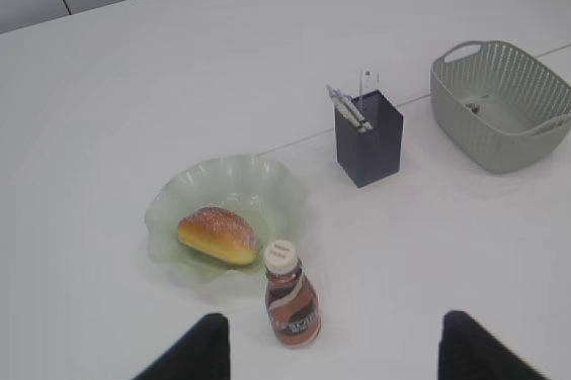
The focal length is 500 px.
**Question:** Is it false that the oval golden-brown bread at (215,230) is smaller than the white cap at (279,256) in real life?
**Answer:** yes

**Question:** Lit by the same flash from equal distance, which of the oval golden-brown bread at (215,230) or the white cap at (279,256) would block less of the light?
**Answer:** the white cap

